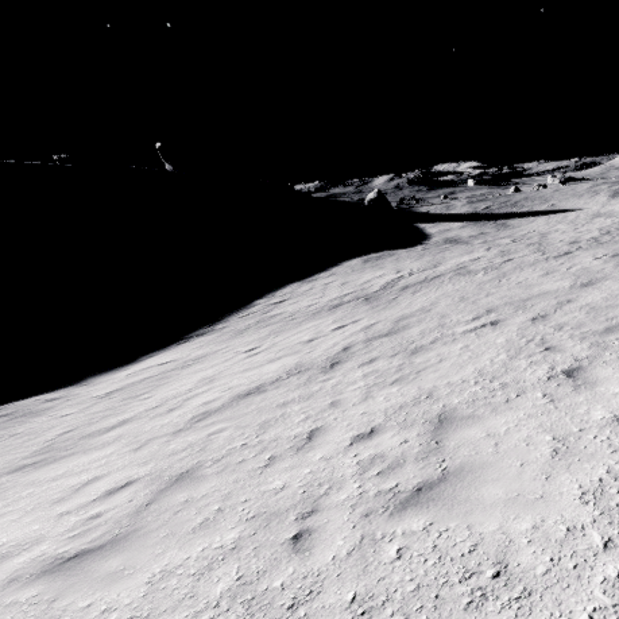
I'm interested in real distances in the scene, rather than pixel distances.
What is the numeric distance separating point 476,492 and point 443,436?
1476 mm

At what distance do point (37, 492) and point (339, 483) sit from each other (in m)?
6.15

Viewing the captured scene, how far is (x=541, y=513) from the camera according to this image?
348 cm

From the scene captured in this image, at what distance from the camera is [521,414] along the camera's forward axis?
5.45m

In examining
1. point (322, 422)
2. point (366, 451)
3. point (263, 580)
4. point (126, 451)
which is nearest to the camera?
point (263, 580)

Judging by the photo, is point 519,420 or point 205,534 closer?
point 205,534

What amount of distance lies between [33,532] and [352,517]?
16.3 ft

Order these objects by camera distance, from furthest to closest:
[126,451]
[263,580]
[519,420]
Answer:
[126,451], [519,420], [263,580]

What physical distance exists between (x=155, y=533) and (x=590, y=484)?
15.9 feet

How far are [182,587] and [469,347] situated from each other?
7.19m

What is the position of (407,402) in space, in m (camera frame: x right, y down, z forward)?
(1.69, 1.61, 7.10)

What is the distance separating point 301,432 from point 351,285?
58.5ft

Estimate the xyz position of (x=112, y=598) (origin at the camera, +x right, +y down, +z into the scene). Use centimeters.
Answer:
(-185, 276, 411)

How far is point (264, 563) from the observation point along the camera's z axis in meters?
4.01

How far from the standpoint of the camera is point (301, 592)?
3481 mm

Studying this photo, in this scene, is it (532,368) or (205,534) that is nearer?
(205,534)

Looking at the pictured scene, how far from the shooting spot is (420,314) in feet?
44.9

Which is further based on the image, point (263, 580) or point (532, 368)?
point (532, 368)

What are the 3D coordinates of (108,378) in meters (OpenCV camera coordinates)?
(-7.76, 2.80, 17.65)

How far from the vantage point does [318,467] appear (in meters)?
5.77

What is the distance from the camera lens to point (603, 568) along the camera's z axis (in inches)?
107

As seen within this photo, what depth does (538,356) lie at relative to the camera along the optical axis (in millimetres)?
7318

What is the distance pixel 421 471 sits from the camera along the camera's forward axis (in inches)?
190
